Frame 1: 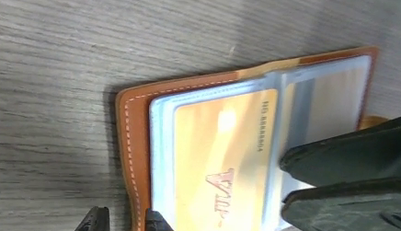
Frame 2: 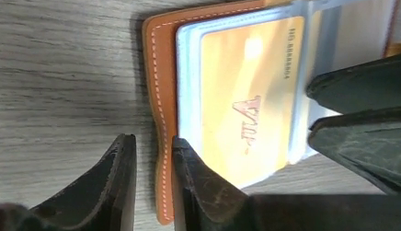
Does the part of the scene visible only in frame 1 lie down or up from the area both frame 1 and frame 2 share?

Up.

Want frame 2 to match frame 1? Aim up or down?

Up.

